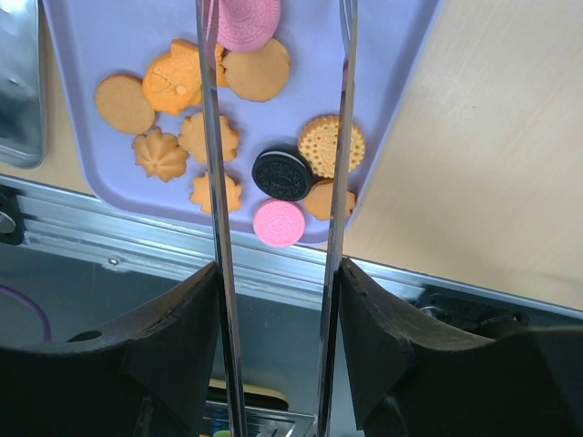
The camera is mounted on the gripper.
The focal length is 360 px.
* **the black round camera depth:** 26cm
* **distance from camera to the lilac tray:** 23cm
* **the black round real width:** 5cm
